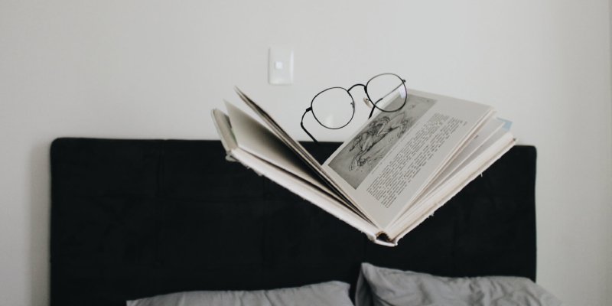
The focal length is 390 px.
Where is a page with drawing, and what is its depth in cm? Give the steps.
Pixel: (402, 151)
Opposite edges: (347, 193), (474, 102)
Size in pixels = sqrt((474 - 347)^2 + (193 - 102)^2) = 156 px
True size: about 20.7 cm
Distance from the camera = focal length * true size / size in pixels = 390 * 20.7 / 156 = 51.8 cm
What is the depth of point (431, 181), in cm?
45.9
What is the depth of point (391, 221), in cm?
44.3
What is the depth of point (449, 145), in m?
0.47
